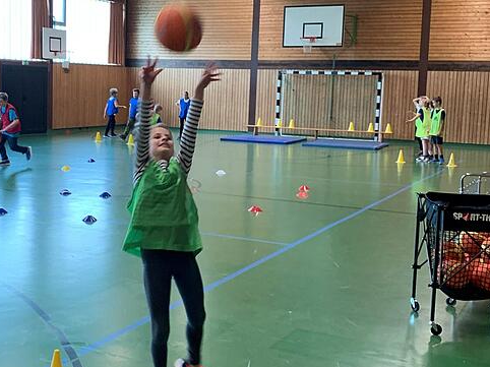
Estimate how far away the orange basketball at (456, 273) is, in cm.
617.2
